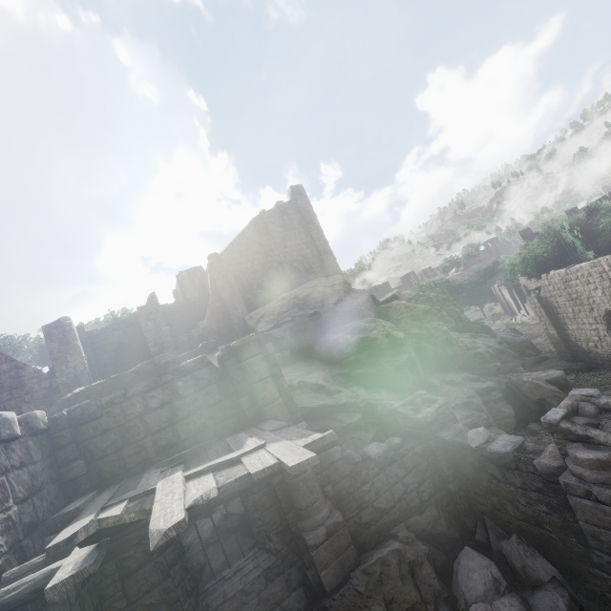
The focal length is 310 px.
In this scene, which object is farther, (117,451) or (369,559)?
(369,559)

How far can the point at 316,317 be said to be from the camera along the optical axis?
1580 centimetres

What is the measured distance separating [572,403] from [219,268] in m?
20.5

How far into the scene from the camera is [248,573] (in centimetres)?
704

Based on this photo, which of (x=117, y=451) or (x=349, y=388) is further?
(x=349, y=388)

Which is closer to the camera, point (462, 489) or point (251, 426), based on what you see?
point (251, 426)

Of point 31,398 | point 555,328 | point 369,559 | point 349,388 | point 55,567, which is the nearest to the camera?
point 55,567

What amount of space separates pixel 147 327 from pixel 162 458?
1366cm

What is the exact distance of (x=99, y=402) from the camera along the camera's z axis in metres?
6.85

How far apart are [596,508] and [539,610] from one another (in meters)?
3.28

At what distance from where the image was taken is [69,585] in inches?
107

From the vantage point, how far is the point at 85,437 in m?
6.59

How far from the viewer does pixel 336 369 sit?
14609 mm

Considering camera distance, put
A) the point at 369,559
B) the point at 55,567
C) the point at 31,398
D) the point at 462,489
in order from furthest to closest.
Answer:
the point at 31,398, the point at 462,489, the point at 369,559, the point at 55,567

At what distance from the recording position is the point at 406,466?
906 cm

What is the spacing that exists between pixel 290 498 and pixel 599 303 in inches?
813

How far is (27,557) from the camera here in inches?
171

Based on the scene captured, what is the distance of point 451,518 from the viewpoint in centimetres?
901

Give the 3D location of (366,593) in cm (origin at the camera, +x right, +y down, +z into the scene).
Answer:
(129, 614, 652)

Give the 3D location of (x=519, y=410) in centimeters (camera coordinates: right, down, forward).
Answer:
(1149, 560, 1638)

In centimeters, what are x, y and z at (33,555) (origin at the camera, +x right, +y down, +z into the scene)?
(-399, 367, 449)

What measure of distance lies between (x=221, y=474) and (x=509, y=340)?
1263 inches

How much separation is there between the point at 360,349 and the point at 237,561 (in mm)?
9587
